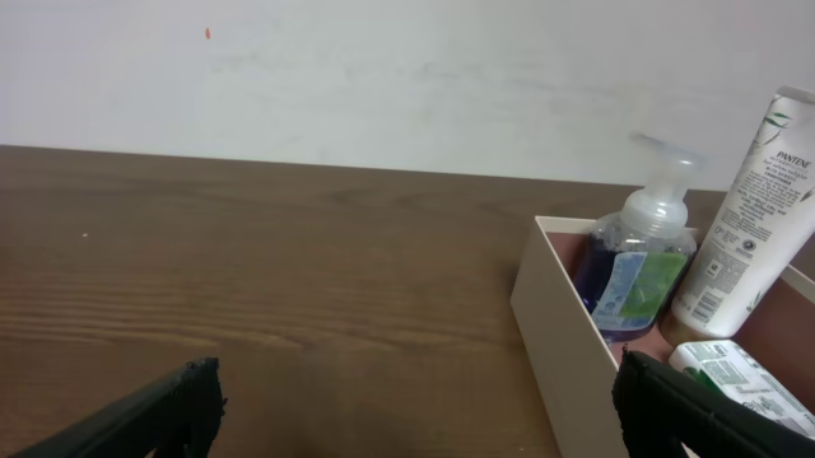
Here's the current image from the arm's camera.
**What's the depth to the tube?
Options: 14.8 cm | 28.2 cm | 53.9 cm | 103.0 cm**
28.2 cm

**In this picture, the tube is left of the gripper or right?
Options: left | right**
right

